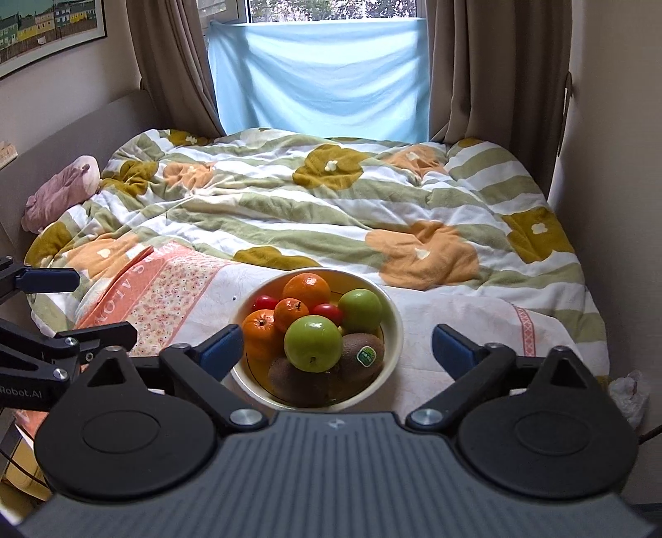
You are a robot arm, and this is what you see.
Which of the blue sheet at x=325, y=79 and the sticker at x=366, y=355 is at the greater distance from the camera?

The blue sheet.

How wide should I open the fingers to get around the large green apple at x=313, y=342? No need to be exact.

Around 0.05 m.

